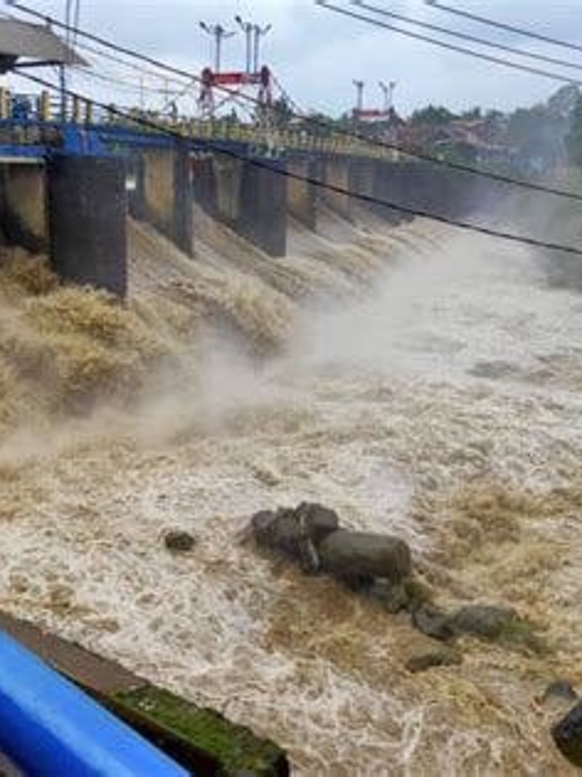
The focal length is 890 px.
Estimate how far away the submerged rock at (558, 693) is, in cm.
689.8
